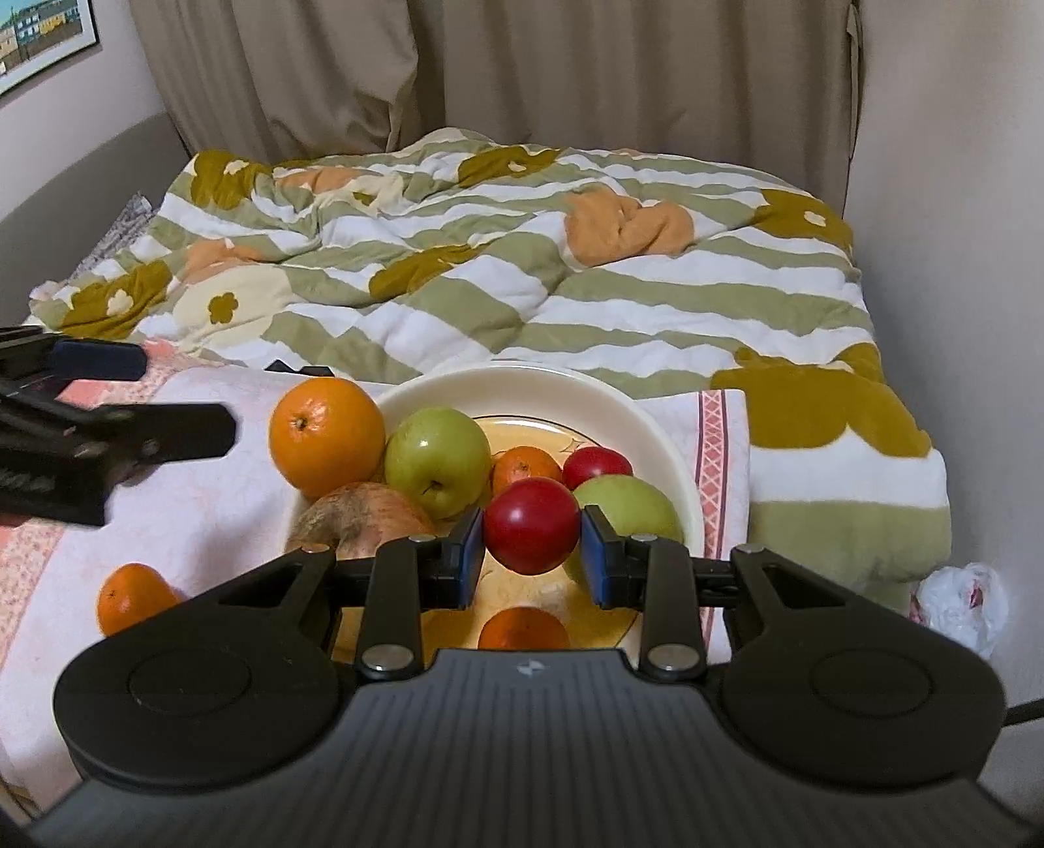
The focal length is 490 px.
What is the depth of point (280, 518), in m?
0.259
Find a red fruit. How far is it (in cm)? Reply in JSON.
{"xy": [530, 525], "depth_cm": 12.9}
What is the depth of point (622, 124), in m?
1.126
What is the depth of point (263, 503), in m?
0.268
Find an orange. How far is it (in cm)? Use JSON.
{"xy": [324, 428], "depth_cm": 20.3}
